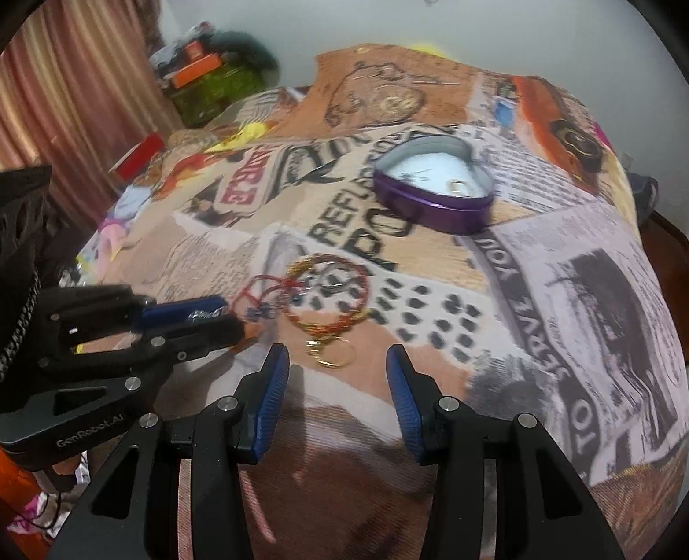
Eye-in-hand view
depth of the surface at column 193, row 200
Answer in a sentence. Measured from the camera, the surface at column 193, row 200 is 26.6 cm away.
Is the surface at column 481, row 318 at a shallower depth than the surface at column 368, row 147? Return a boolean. true
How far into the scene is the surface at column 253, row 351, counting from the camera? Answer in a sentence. The z-distance from the camera to the surface at column 253, row 351 is 13.9 cm.
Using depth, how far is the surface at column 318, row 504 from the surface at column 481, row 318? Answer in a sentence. The Euclidean distance from the surface at column 318, row 504 to the surface at column 481, row 318 measures 12.7 cm.
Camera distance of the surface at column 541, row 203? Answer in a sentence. Relative to the camera, the surface at column 541, row 203 sits at a depth of 19.5 cm.
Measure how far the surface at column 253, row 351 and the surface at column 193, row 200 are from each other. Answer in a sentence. Taking depth into account, the surface at column 253, row 351 and the surface at column 193, row 200 are 21.8 cm apart.
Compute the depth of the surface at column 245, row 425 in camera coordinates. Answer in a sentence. The distance between the lens and the surface at column 245, row 425 is 6.8 cm.
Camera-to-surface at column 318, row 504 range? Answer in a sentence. The depth at the surface at column 318, row 504 is 7.8 cm.
